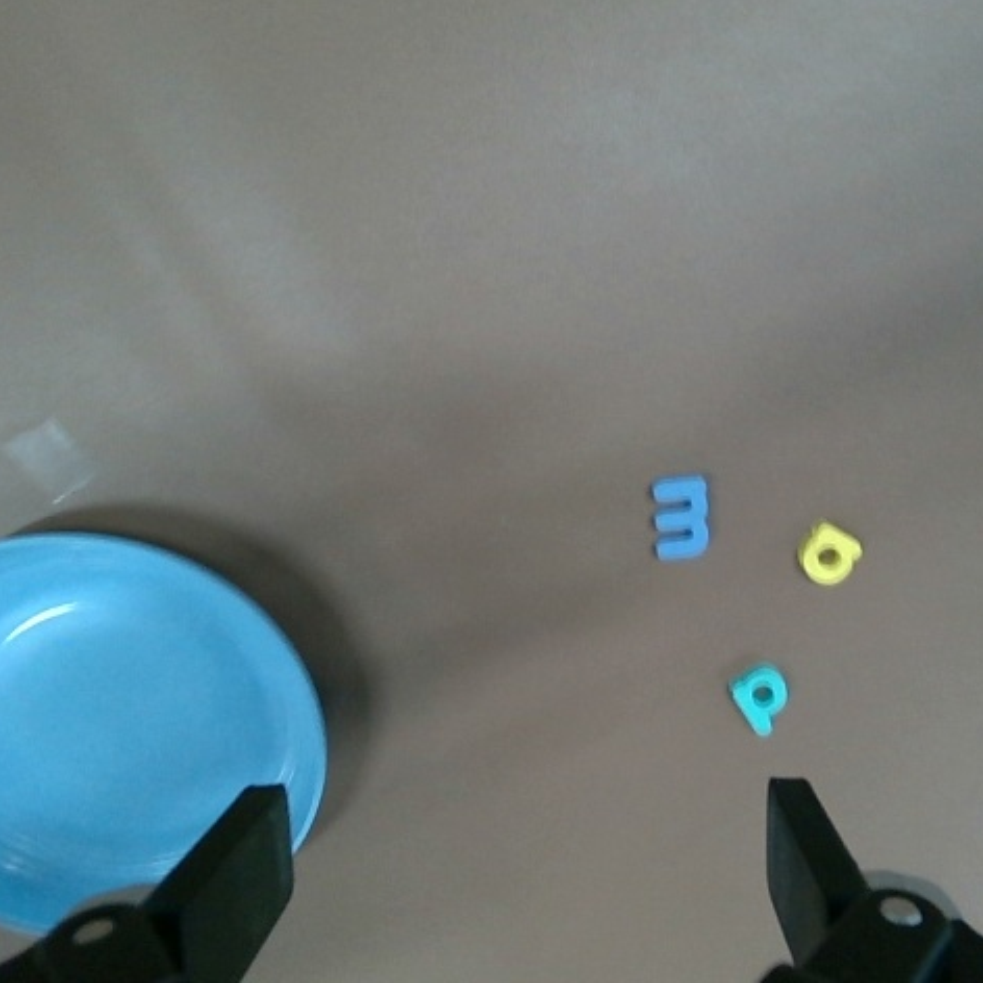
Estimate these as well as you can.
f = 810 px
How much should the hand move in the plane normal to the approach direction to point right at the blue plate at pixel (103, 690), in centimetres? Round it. left: 21 cm, down: 4 cm
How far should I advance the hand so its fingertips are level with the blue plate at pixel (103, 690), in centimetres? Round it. roughly 19 cm
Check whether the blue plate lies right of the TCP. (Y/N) N
